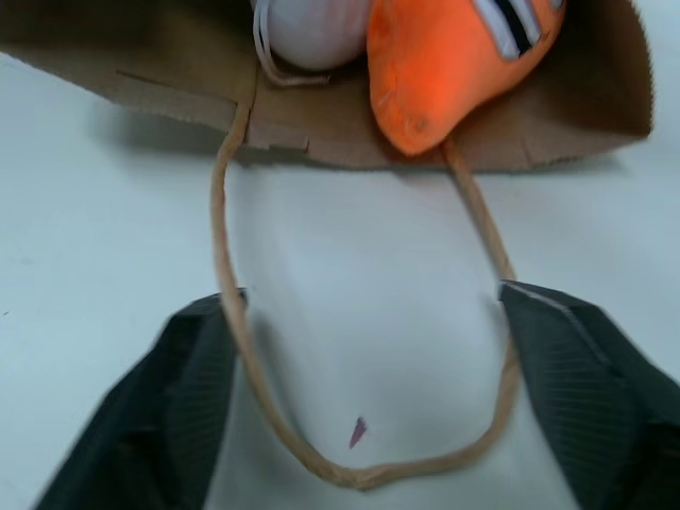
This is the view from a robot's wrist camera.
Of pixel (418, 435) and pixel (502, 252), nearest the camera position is pixel (418, 435).
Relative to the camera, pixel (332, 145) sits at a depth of 14.2 centimetres.
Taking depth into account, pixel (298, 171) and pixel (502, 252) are 7.1 centimetres apart.
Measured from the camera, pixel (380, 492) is 8.9 centimetres away.
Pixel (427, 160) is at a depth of 14.6 centimetres.
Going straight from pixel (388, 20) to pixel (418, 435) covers 11.7 centimetres.
